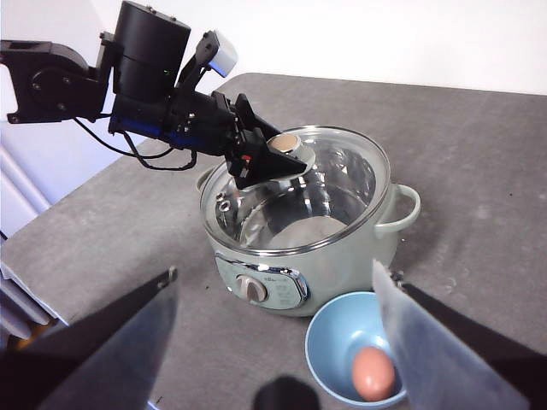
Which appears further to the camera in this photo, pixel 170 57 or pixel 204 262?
pixel 204 262

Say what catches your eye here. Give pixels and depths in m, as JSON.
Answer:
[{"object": "lid", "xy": [338, 184], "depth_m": 0.534}, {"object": "blue plate", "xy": [329, 341], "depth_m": 0.427}, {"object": "brownish egg", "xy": [373, 374], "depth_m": 0.380}]

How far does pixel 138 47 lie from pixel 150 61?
0.015 m

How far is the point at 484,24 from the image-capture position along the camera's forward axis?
69.1cm

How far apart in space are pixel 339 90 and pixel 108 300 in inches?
25.78

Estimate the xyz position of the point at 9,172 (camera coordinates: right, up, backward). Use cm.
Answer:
(-91.4, 10.8, -130.8)

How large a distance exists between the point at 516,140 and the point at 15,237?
933 millimetres

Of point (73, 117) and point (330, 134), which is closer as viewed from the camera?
point (73, 117)

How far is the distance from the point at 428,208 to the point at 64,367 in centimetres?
56.3

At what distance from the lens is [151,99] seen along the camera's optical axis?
353 millimetres

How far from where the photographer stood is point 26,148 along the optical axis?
1.316 metres

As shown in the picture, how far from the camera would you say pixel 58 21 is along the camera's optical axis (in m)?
1.255

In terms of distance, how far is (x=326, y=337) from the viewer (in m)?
0.425

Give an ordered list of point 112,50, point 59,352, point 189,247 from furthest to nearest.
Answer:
point 189,247
point 112,50
point 59,352

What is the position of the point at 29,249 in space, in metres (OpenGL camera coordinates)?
(-0.469, -0.086, -0.725)

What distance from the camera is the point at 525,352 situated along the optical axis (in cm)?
7.9

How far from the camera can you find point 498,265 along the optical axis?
0.476 m

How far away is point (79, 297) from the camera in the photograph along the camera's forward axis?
1.982 ft
